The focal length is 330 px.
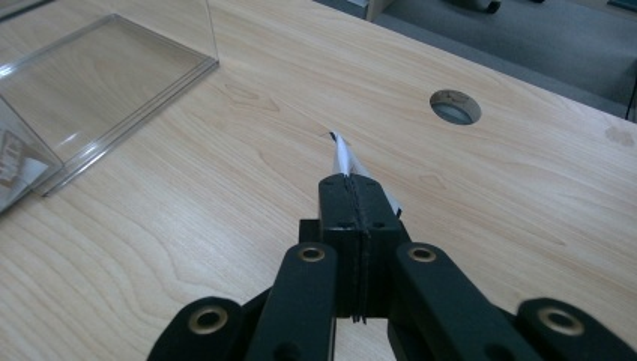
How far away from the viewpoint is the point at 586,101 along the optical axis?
122.5cm

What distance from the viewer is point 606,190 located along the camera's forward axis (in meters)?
0.266

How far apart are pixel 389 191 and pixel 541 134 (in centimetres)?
16.6

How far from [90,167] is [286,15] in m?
0.267

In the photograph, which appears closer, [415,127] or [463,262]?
[463,262]

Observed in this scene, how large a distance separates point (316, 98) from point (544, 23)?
5.781ft

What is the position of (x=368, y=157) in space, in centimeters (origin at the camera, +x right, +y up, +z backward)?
(4.2, 1.9, -27.0)

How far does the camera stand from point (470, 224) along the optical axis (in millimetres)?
239

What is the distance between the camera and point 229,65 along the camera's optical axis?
1.066ft

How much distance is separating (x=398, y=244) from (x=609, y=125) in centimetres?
35.8

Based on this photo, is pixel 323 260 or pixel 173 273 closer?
pixel 323 260

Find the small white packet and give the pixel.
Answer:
[347, 161]

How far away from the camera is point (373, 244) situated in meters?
0.078

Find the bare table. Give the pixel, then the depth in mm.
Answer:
(526, 196), 257 mm

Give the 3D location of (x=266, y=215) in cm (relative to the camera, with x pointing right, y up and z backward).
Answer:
(-3.6, -2.5, -23.2)

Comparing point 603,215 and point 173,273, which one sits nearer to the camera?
point 173,273

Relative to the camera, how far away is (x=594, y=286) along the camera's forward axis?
8.60 inches

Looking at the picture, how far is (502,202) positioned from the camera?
25.3 centimetres

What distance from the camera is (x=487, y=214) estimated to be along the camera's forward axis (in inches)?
9.65
